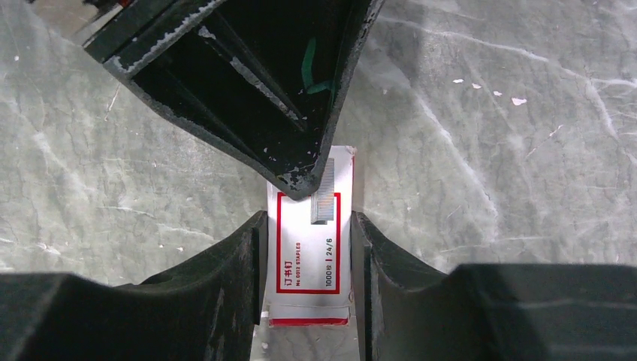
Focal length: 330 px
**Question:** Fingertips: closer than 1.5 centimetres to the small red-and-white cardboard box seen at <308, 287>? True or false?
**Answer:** False.

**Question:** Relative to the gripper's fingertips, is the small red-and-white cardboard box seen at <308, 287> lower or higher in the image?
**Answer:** Lower.

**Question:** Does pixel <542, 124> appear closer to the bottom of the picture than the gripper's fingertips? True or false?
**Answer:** False.

